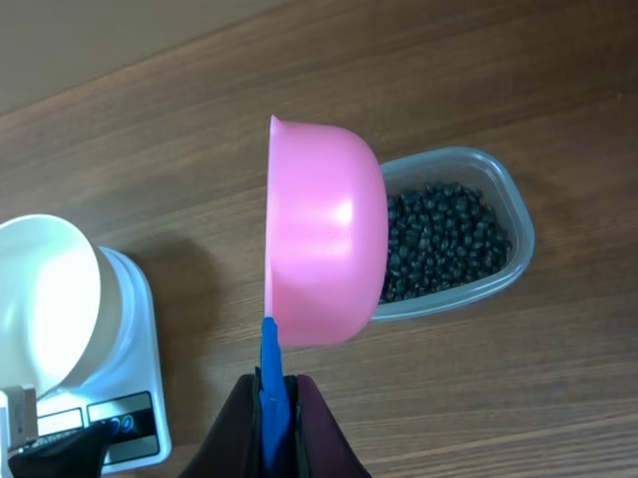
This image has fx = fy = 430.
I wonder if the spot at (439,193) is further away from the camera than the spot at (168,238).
no

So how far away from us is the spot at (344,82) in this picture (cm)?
It's roughly 47.6cm from the lens.

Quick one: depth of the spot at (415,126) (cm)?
The camera is 44.4cm from the spot at (415,126).

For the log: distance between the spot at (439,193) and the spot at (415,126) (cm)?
10.6cm

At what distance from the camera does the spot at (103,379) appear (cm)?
The depth is 38.6cm.

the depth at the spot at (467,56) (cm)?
46.0cm from the camera.

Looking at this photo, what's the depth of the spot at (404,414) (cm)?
The depth is 36.1cm.

